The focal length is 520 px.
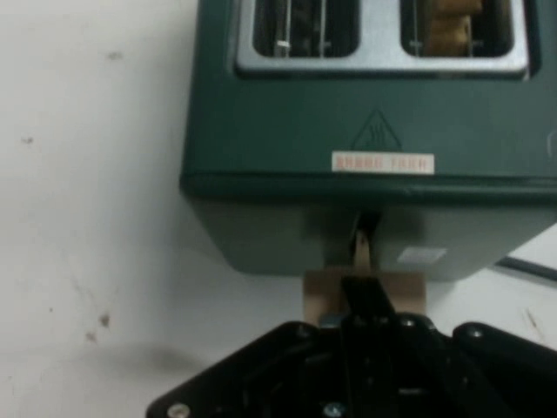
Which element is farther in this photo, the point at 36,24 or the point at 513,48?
the point at 36,24

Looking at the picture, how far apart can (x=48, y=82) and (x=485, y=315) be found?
12.03 inches

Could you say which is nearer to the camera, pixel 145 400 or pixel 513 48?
pixel 513 48

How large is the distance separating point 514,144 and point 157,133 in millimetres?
227

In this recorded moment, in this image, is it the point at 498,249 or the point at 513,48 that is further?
the point at 498,249

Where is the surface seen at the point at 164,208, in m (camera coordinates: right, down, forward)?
(-0.069, 0.000, 0.320)

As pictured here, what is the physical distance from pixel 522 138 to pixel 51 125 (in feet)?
0.931

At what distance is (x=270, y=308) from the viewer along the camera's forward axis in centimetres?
30.1

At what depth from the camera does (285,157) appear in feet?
0.552

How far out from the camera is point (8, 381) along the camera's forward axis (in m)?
0.300

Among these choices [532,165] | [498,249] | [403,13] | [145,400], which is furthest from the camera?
[145,400]

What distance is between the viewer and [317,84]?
0.572 ft

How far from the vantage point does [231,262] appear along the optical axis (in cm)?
27.8

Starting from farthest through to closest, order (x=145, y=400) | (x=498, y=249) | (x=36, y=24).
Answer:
1. (x=36, y=24)
2. (x=145, y=400)
3. (x=498, y=249)

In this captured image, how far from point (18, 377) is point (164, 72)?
20.3 centimetres

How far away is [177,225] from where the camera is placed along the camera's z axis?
1.040ft

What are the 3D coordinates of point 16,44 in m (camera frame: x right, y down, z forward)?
(-0.177, -0.110, 0.357)

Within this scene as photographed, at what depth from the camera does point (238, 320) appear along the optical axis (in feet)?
0.985

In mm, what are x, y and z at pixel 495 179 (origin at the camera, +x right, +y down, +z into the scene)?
(67, -9, 163)

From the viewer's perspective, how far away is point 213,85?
0.176 meters

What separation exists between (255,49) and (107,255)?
0.183 meters

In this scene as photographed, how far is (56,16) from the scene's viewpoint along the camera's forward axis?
361mm

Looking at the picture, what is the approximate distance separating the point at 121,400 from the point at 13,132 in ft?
0.596
